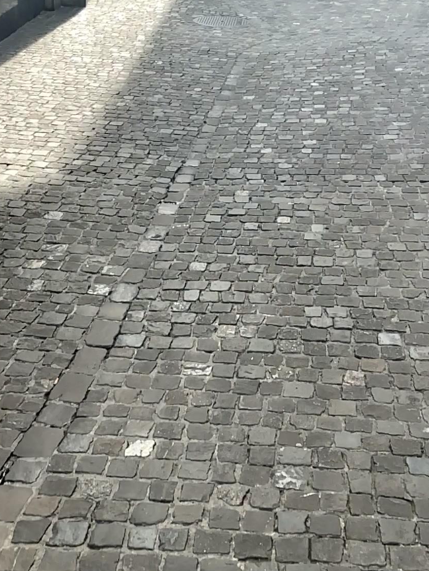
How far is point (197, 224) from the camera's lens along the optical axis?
14.2 feet

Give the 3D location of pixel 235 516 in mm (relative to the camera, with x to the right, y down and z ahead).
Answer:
(60, 643, 2305)

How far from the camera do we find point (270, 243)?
4.09 m

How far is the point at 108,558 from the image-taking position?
2159 millimetres

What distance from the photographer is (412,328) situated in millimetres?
3317

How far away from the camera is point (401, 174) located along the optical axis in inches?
193

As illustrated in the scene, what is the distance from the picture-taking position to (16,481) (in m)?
2.45

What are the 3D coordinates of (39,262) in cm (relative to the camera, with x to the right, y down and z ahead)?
(-82, -11, 386)

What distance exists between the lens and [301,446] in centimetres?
261

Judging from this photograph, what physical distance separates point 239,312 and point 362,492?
123 centimetres

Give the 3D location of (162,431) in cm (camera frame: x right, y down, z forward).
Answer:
(-17, 48, 270)

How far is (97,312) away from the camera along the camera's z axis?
346 cm

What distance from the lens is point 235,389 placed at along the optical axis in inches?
116
